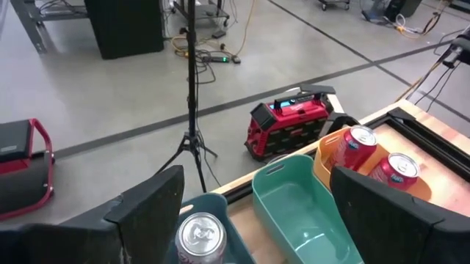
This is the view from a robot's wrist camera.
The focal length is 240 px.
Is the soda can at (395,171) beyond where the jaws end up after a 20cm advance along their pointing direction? yep
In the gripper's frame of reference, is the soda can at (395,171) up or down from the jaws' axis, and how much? down by 14.5cm
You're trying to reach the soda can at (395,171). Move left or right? right
